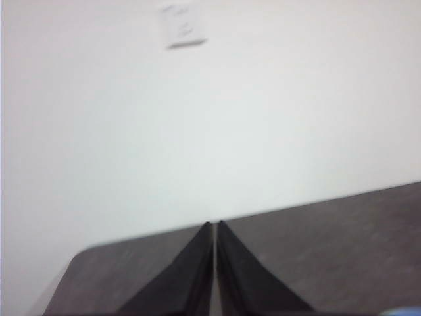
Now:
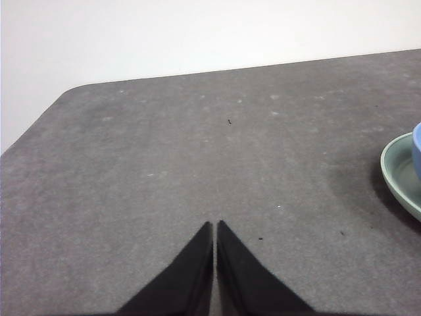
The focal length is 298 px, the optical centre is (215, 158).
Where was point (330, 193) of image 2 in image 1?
out of view
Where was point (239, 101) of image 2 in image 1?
hidden
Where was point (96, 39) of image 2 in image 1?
[99, 212]
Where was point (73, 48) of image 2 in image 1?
[78, 221]
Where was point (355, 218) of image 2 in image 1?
out of view
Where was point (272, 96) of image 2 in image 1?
hidden
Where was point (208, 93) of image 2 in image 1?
hidden
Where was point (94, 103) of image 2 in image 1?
[96, 276]
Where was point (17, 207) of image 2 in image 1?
out of view
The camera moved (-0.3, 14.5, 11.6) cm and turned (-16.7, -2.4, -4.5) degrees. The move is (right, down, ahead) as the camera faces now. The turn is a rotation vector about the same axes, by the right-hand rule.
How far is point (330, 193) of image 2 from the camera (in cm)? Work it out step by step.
Match in image 1: out of view, so can't triangulate
Estimated depth ≈ 31.2 cm
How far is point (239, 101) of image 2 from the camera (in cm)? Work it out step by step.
Match in image 1: hidden, so can't triangulate
Estimated depth ≈ 53.9 cm
